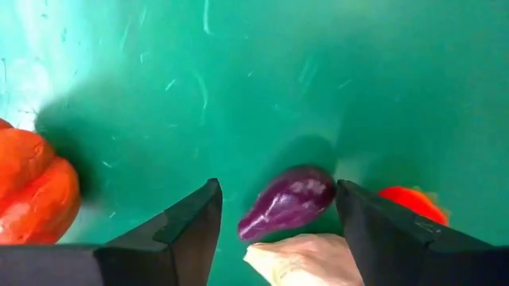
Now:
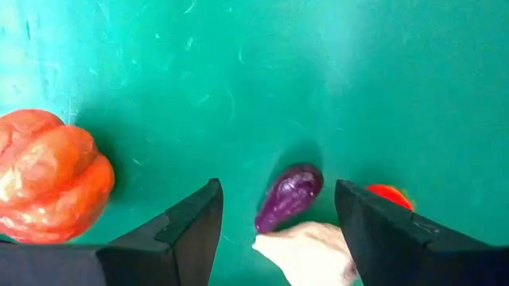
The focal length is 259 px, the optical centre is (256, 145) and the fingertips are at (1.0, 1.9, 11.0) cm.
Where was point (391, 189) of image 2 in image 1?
[414, 192]
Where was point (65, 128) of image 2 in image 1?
[7, 131]
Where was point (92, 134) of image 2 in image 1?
[49, 136]
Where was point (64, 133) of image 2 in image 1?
[4, 137]
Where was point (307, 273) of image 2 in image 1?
out of view
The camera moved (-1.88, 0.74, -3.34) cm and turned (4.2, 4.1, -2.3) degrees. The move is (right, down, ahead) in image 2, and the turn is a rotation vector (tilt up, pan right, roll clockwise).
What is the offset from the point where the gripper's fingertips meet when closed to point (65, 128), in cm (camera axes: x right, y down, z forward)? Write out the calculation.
In image 1: (7, 131)
Lens distortion: small
With the camera's turn undone = (7, 131) rotated by (-4.2, -4.1, 2.3) degrees = (-30, 139)
Parallax in x = -30 − 65 = -95 px
Pixels from centre = -30 − 256 = -286 px
Depth = (focal length × move right − pixels from centre × move ahead) / parallax = (259 × (-1.88) − (-286) × (-3.34)) / (-95) = (-486.92 − 955.24) / (-95) = -1442.16 / (-95) = 15.2 cm
Right of the camera ≈ -11.4 cm
Down from the camera ≈ -1.0 cm
Offset = (right, down, depth) − fingertips = (-11.4, -1.0, 15.2) − (1.0, 1.9, 11.0) = (-12.4, -2.9, 4.2) cm
If I closed now, would that point be between the fingertips? no
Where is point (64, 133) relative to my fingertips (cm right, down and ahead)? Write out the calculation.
In image 1: (4, 137)
Lens distortion: small
With the camera's turn undone = (4, 137) rotated by (-4.2, -4.1, 2.3) degrees = (-34, 145)
Parallax in x = -34 − 64 = -98 px
Pixels from centre = -34 − 256 = -290 px
Depth = (focal length × move right − pixels from centre × move ahead) / parallax = (259 × (-1.88) − (-290) × (-3.34)) / (-98) = (-486.92 − 968.6) / (-98) = -1455.52 / (-98) = 14.9 cm
Right of the camera ≈ -11.2 cm
Down from the camera ≈ -0.7 cm
Offset = (right, down, depth) − fingertips = (-11.2, -0.7, 14.9) − (1.0, 1.9, 11.0) = (-12.2, -2.6, 3.9) cm
If I closed now, would that point be between the fingertips? no
